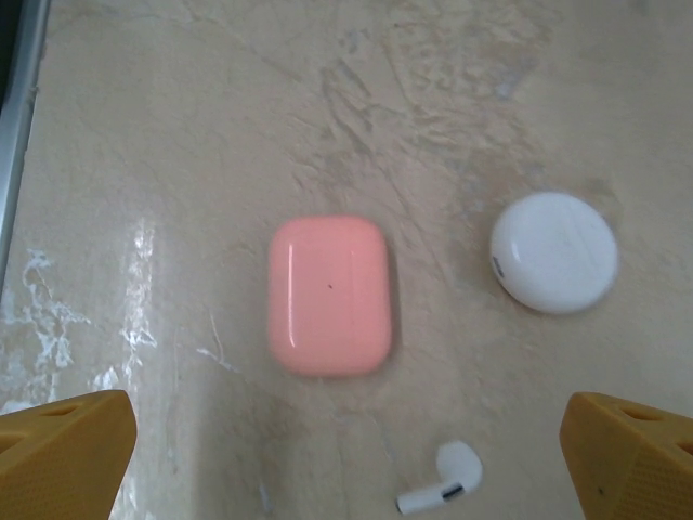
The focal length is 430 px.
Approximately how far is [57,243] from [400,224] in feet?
0.451

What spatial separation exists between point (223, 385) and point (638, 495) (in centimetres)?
12.8

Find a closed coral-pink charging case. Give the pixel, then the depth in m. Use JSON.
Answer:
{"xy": [328, 294], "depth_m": 0.155}

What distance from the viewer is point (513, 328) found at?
0.572 ft

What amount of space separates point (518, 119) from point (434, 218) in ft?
0.225

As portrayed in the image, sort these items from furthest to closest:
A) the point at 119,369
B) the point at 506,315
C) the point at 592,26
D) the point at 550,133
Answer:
the point at 592,26 > the point at 550,133 > the point at 506,315 > the point at 119,369

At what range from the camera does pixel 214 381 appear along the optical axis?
0.518 ft

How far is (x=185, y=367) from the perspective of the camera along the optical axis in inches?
6.22

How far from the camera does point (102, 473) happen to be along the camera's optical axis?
0.277 ft

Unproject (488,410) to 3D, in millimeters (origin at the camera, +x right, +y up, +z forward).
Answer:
(56, -59, 164)

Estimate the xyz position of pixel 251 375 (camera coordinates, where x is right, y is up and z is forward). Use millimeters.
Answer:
(-35, -44, 160)

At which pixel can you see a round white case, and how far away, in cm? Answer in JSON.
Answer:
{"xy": [553, 251], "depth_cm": 16.3}

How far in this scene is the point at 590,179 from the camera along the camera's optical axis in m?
0.198

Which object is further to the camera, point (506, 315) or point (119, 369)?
point (506, 315)

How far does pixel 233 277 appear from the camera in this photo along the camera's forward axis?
0.555ft

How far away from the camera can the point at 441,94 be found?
203mm

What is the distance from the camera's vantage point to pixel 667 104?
8.47 inches

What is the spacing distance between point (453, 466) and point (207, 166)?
0.507 feet

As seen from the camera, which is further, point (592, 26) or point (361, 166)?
point (592, 26)
